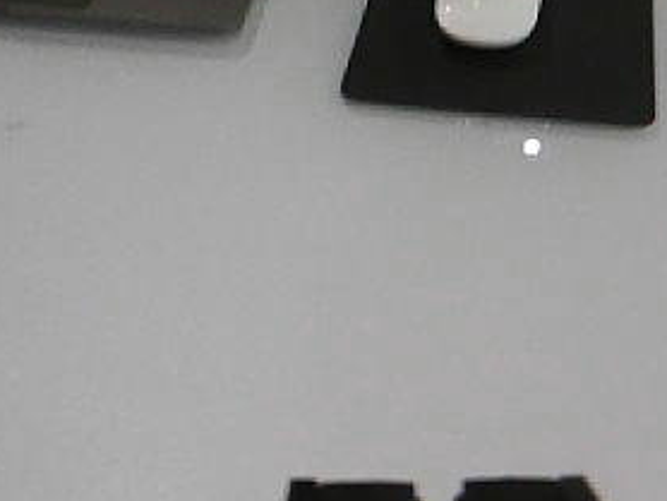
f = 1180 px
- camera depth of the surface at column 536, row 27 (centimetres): 66
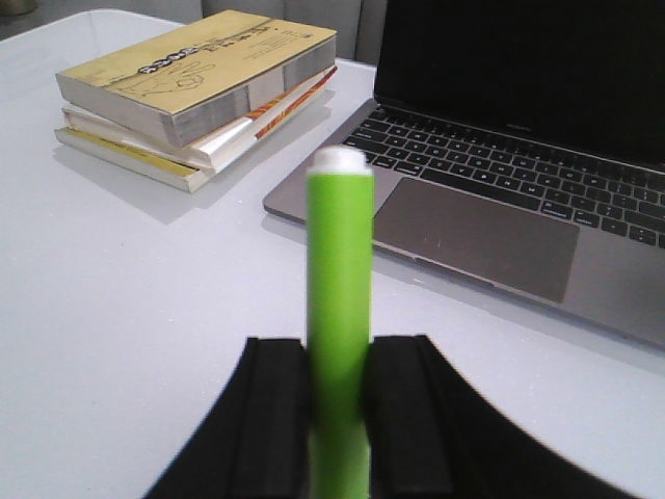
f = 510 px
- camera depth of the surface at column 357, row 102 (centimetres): 54
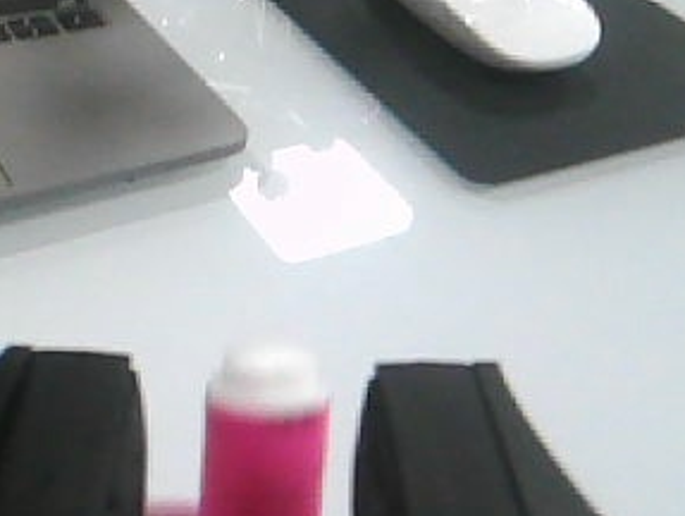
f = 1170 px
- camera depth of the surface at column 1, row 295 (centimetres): 33
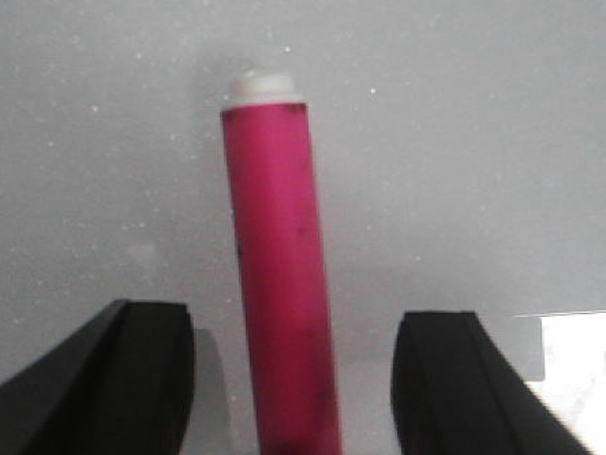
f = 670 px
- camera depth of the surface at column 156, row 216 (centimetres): 13
